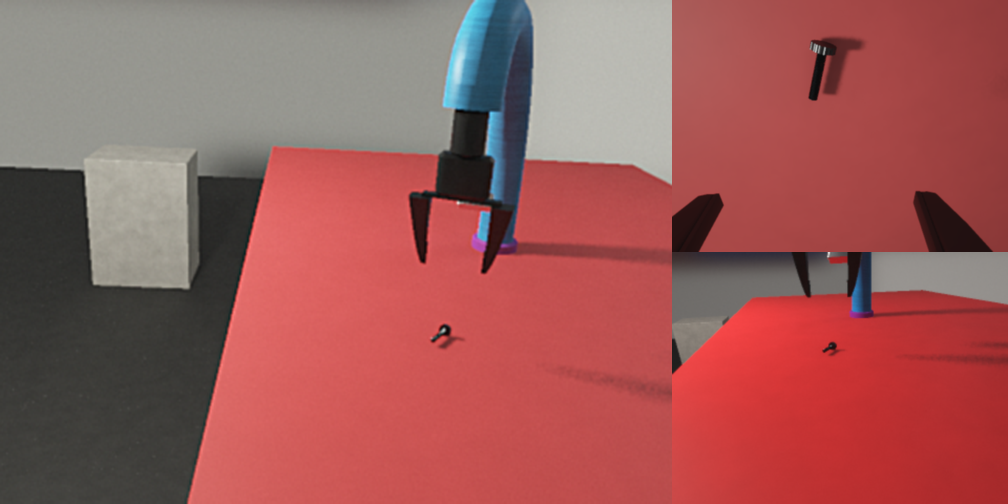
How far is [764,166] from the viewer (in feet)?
0.788

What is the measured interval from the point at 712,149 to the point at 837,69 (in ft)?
0.477

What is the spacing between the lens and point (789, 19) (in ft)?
0.555

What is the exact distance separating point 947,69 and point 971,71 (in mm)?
20

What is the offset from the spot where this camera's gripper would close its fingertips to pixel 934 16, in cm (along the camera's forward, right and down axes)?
(7.6, 7.8, -10.7)

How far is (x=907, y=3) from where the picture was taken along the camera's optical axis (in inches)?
6.43

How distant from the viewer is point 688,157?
0.769 feet

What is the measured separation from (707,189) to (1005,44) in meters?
0.313

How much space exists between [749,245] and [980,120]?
1.029 feet

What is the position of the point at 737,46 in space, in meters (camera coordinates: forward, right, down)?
(0.179, -0.078, -0.060)

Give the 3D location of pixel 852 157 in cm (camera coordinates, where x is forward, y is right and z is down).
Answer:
(23.4, 1.3, 3.2)

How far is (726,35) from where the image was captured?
0.575 ft

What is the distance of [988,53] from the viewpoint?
0.180 metres

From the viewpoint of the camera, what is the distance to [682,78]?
0.632 ft

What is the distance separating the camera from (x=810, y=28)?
0.172 meters

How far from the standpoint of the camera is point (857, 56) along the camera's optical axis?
183 millimetres

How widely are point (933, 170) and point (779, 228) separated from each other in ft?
0.645

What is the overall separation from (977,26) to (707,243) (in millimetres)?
381

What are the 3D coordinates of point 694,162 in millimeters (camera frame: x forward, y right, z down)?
(238, -145, 37)
